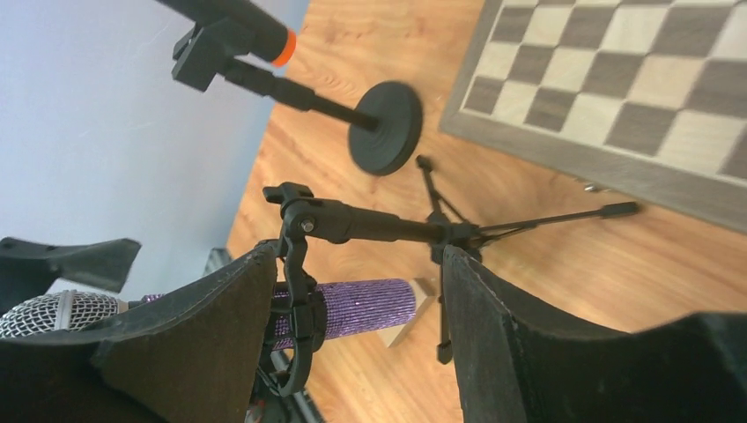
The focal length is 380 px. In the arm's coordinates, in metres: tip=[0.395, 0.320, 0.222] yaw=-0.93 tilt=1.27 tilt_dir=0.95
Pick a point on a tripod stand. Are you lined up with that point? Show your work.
Tripod stand: at (325, 219)
Spot straight below the gripper: (549, 280)
Gap right in the picture ≈ -0.047 m
Gap up in the picture ≈ 0.027 m
Picture right, in the arm's axes = (cos(yaw), sin(yaw)) = (cos(-0.93), sin(-0.93)) = (0.598, -0.802)
Picture up, in the arm's axes = (-sin(yaw), cos(yaw)) = (0.802, 0.598)
Move = gap right * picture right + gap up * picture up = -0.047 * (0.598, -0.802) + 0.027 * (0.802, 0.598) = (-0.006, 0.054) m
New position = tip + move = (0.395, 0.320) + (-0.006, 0.054) = (0.389, 0.374) m
Length of the move = sqrt((-0.006)^2 + 0.054^2) = 0.054 m
Lined up (within 0.02 m)? 0.054 >= 0.02, so no
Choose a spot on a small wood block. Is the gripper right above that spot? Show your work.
Small wood block: at (426, 293)
Spot straight below the gripper: (549, 280)
Gap right in the picture ≈ -0.113 m
Gap up in the picture ≈ -0.004 m
Picture right, in the arm's axes = (cos(yaw), sin(yaw)) = (cos(-0.93), sin(-0.93)) = (0.598, -0.802)
Picture up, in the arm's axes = (-sin(yaw), cos(yaw)) = (0.802, 0.598)
Move = gap right * picture right + gap up * picture up = -0.113 * (0.598, -0.802) + (-0.004) * (0.802, 0.598) = (-0.071, 0.088) m
New position = tip + move = (0.395, 0.320) + (-0.071, 0.088) = (0.324, 0.408) m
Length of the move = sqrt((-0.071)^2 + 0.088^2) = 0.113 m
Lined up (within 0.02 m)? 0.113 >= 0.02, so no
